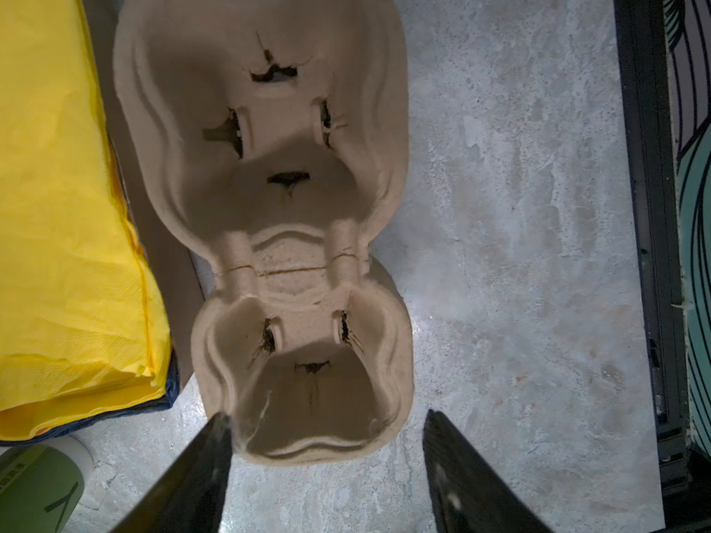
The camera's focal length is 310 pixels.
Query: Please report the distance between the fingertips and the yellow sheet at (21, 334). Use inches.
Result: 7.4 inches
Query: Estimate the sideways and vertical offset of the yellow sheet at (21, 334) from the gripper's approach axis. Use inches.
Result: left by 6.8 inches, down by 1.1 inches
